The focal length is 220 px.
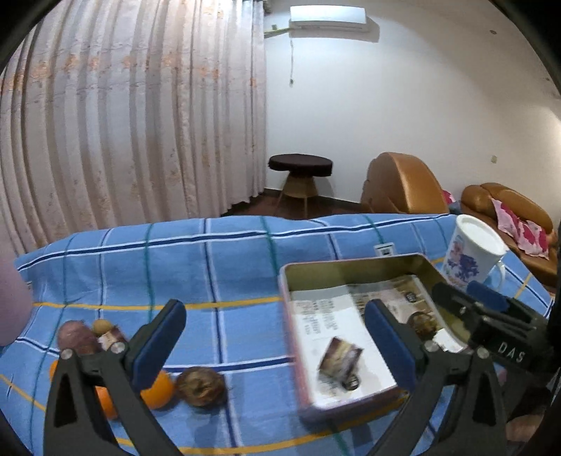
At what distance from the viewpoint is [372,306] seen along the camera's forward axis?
0.099 meters

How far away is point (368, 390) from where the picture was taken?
141 mm

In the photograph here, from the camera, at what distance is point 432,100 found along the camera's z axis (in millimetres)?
1468

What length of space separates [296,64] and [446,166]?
2.032m

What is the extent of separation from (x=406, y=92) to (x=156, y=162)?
95.31 inches

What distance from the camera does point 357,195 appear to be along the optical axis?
2.341 metres

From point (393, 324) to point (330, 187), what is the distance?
8.107 feet

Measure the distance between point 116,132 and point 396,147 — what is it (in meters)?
2.458

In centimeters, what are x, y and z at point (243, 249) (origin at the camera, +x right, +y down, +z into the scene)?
(-3.5, 1.1, 24.7)

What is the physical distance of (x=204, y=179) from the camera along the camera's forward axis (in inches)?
58.86

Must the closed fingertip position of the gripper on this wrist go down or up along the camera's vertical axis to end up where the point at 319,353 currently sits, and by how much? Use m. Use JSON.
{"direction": "down", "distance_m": 0.073}

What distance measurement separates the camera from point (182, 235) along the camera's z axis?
0.809 feet

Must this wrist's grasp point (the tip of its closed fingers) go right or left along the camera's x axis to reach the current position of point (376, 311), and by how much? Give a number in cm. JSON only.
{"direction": "right", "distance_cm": 5.1}

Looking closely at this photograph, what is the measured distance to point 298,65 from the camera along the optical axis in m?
1.752

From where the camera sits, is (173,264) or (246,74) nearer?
(173,264)

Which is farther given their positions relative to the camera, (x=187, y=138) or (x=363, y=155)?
(x=363, y=155)

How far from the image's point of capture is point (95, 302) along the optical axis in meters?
0.197

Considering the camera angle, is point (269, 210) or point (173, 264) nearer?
point (173, 264)

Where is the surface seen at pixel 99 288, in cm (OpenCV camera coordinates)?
(-23.0, 6.4, 20.7)

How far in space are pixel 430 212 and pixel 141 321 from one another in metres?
1.170

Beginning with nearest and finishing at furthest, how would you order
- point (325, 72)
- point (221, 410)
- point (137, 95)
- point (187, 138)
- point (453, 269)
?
point (221, 410) → point (453, 269) → point (137, 95) → point (187, 138) → point (325, 72)

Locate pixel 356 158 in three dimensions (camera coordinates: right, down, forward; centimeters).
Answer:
(90.9, -90.8, 213.6)

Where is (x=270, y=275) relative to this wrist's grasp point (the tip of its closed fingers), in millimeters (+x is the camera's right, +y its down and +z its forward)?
(-4, 7, 117)

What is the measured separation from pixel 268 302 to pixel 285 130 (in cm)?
234.3

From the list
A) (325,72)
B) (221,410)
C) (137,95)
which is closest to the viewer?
(221,410)

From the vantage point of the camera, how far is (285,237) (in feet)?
0.844

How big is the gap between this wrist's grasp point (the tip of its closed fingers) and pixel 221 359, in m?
0.099
